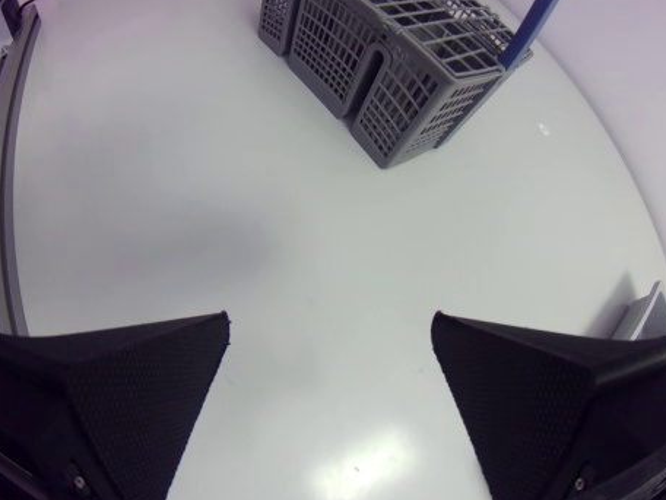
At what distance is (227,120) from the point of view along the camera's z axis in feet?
0.844

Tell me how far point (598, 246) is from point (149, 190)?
50.5 cm

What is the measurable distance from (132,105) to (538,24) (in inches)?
12.97

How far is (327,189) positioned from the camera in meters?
0.260

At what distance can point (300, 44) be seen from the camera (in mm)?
252

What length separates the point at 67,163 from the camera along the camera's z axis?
21.0 cm

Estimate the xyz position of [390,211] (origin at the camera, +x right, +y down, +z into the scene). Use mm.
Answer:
(47, -31, 267)

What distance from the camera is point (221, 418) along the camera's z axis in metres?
0.191

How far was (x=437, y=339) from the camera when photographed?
0.320 feet

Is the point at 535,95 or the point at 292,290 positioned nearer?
the point at 292,290

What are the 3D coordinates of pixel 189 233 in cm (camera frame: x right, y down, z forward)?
(-10.3, -1.1, 22.2)

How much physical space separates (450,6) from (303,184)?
19.3cm

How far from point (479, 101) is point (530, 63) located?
38.6 cm

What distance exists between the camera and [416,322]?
24.4 cm

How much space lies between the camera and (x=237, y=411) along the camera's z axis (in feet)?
0.639

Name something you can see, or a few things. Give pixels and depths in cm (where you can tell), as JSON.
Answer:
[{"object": "organizer", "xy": [640, 310]}, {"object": "basket", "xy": [392, 50], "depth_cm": 18.8}]

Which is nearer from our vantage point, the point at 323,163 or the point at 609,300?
the point at 323,163

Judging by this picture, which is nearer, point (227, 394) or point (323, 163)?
point (227, 394)
